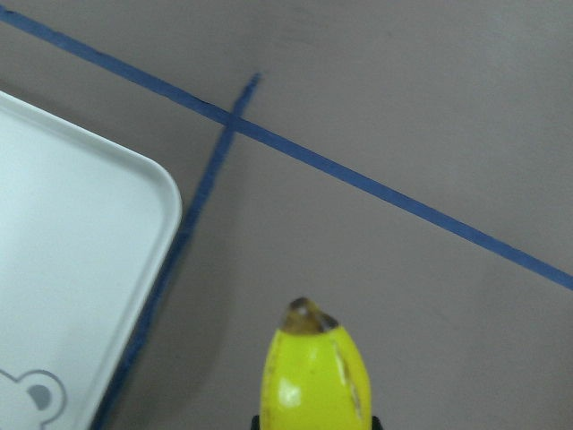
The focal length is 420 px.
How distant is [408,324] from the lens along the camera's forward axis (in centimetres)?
29.2

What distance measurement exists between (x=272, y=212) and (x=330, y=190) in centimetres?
4.4

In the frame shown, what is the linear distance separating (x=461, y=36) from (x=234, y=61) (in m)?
0.166

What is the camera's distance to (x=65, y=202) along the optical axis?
277 millimetres

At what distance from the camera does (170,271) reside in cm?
28.0

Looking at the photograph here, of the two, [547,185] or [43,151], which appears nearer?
[43,151]

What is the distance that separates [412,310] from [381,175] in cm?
9.7

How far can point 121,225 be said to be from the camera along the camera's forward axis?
278 millimetres

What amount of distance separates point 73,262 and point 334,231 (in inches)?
6.93

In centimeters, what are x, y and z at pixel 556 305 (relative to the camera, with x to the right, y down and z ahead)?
(19.5, 6.3, 30.0)

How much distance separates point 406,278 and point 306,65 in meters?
0.165

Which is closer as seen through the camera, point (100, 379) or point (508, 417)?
point (100, 379)

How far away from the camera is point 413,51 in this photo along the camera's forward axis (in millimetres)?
299

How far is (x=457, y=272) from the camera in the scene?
0.296 metres

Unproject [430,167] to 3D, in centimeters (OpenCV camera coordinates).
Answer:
(10.2, -3.5, 29.7)

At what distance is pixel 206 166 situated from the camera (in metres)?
0.285

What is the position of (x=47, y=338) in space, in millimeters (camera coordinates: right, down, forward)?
(-158, 79, 273)

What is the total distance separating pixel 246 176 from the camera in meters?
0.288

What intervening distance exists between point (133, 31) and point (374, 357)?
0.919 ft

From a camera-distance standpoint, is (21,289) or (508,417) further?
(508,417)

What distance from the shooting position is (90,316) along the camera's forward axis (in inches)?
10.82
